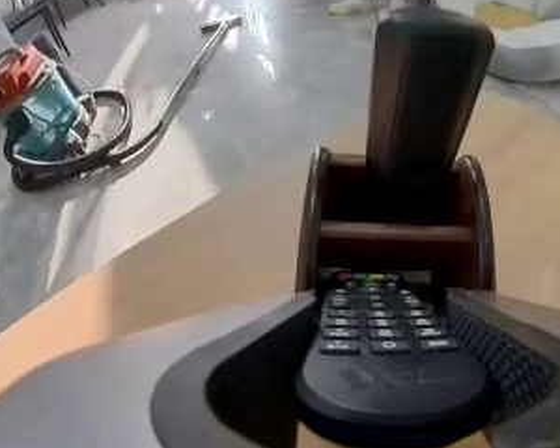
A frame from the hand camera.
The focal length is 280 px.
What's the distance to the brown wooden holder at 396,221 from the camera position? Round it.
0.14 m
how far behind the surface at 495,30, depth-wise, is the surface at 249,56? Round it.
0.46 m
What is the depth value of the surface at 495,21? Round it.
0.85 m
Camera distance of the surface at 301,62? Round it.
1.18 m
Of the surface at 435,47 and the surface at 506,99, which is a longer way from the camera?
the surface at 506,99
